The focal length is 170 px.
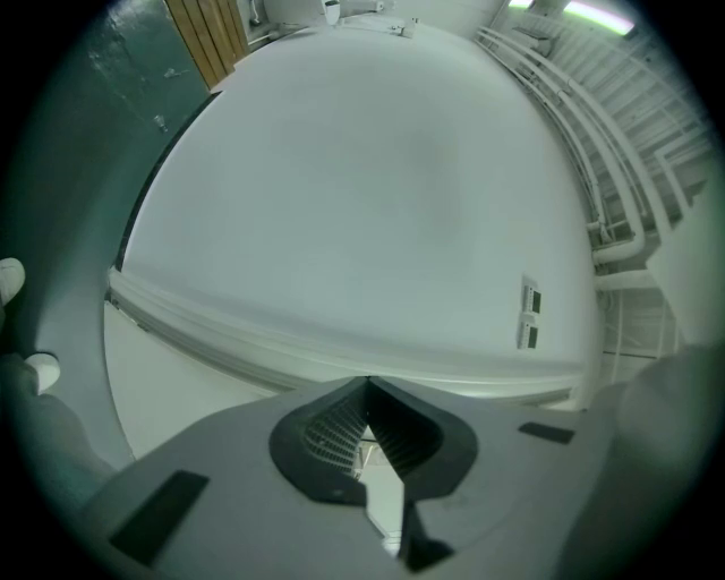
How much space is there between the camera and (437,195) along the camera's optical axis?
422 millimetres

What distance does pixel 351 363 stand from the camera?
345mm

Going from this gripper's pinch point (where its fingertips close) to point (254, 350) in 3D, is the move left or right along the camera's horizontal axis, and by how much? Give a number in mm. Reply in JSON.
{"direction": "left", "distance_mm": 245}

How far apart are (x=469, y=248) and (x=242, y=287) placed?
0.588m

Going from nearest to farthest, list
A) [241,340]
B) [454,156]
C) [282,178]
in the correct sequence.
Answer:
[241,340], [282,178], [454,156]

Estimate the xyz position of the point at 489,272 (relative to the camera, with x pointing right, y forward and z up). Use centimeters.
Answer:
(36.3, 41.8, 5.2)

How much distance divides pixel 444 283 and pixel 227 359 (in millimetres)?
550

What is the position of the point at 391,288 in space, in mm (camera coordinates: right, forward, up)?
(67, 385, 5)

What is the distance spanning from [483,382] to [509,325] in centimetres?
18.9

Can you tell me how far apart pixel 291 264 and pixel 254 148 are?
0.417m

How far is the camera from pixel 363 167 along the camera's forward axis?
40.8cm

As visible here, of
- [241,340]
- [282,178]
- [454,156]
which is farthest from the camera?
[454,156]

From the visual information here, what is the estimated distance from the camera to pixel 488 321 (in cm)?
40.6

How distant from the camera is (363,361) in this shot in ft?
1.147

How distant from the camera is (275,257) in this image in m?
0.367

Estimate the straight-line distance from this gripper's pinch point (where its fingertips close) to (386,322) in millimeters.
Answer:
273

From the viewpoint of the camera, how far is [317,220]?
38.3 cm

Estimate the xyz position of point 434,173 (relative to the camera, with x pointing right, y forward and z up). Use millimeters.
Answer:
(215, 429, 349)

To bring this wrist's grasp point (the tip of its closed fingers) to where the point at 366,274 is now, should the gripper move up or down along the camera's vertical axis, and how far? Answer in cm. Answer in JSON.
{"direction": "up", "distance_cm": 8.9}

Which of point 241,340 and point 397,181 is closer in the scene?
point 241,340

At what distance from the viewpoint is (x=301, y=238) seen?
376mm

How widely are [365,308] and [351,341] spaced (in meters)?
0.079

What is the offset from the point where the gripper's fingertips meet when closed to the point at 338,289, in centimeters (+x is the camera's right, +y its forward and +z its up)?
(-6.1, 26.4, 5.6)

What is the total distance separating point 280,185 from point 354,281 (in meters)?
0.324

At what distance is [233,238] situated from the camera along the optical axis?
14.18 inches

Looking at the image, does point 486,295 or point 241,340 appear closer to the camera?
point 241,340
